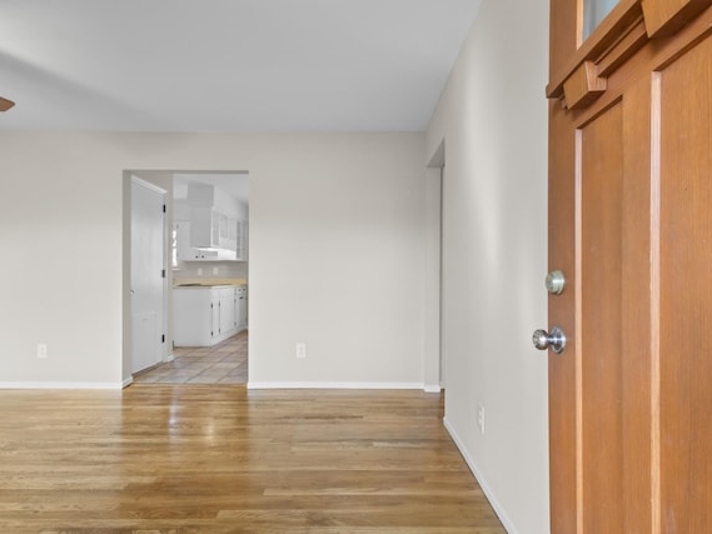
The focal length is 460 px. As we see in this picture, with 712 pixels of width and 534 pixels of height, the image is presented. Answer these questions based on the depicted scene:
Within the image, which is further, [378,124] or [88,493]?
[378,124]

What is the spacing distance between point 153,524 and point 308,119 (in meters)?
3.02

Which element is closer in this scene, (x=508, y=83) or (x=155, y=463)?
(x=508, y=83)

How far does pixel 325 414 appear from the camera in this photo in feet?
11.0

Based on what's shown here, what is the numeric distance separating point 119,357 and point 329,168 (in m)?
2.52

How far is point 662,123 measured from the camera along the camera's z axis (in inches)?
25.7

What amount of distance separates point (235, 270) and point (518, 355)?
7.18 metres

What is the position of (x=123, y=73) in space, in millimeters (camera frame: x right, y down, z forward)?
(-1504, -1253, 2975)

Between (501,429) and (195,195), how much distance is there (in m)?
6.22

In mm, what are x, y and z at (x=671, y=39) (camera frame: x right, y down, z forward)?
(433, -313, 629)

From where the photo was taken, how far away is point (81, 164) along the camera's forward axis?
4.13m

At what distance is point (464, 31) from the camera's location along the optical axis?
246 cm

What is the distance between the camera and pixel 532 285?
61.3 inches

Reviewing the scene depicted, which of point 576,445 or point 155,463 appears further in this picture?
point 155,463

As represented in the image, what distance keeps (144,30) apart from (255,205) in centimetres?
183

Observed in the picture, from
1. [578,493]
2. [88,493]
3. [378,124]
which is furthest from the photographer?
[378,124]

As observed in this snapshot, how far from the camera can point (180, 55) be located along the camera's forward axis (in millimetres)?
2725

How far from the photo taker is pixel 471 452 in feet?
7.90

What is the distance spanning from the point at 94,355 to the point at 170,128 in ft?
7.00

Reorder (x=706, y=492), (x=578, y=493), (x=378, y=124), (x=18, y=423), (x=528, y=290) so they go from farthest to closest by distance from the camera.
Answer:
(x=378, y=124) > (x=18, y=423) > (x=528, y=290) > (x=578, y=493) > (x=706, y=492)

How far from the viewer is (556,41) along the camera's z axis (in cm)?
100

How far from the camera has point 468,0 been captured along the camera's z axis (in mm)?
2191

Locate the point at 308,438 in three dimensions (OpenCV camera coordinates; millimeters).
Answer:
(-295, 1064, 2853)
